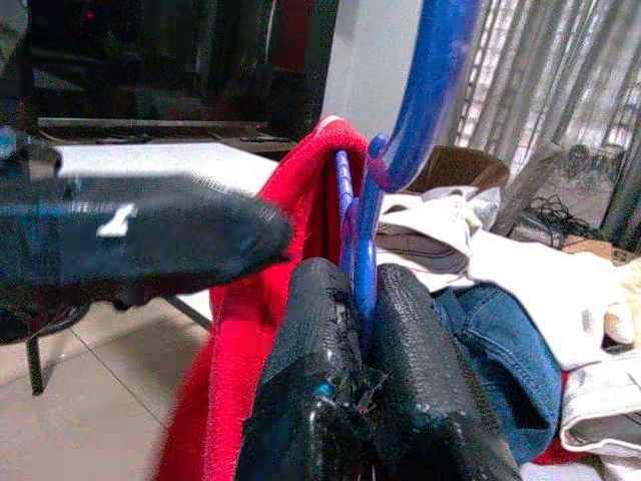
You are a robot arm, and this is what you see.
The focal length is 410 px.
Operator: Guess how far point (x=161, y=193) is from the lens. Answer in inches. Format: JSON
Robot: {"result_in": 3.8}
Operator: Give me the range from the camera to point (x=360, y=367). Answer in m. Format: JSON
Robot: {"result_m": 0.063}
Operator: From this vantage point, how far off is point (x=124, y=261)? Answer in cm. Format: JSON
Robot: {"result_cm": 9.3}
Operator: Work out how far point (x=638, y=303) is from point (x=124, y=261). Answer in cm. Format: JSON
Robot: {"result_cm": 45.3}
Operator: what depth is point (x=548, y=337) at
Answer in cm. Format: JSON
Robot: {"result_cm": 36.0}
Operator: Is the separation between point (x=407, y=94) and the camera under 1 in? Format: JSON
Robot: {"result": false}
